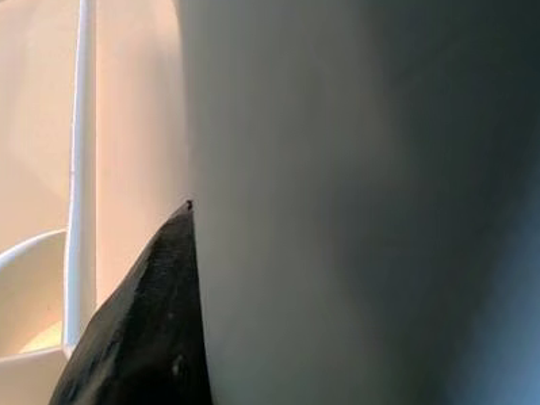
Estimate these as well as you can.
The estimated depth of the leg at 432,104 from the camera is 47 mm.
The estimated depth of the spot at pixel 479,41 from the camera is 44 mm.
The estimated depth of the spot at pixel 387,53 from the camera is 46 mm.
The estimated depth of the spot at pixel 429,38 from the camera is 44 mm.
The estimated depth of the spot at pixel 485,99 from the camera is 46 mm.
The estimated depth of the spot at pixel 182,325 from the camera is 63 mm.
